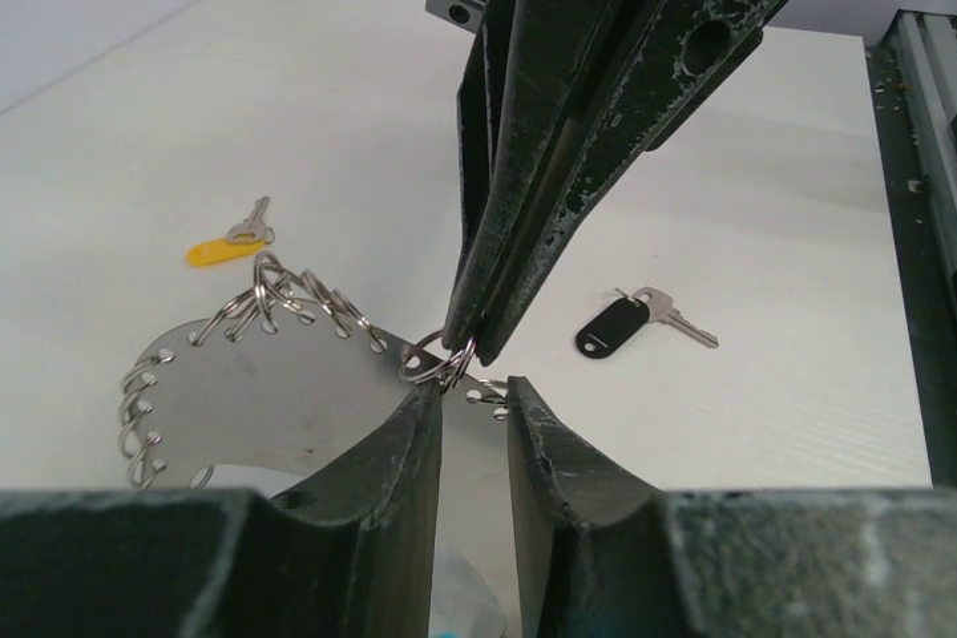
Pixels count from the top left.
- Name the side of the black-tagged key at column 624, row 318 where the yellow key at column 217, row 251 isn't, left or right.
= right
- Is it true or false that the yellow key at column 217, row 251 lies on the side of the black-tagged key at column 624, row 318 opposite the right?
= true
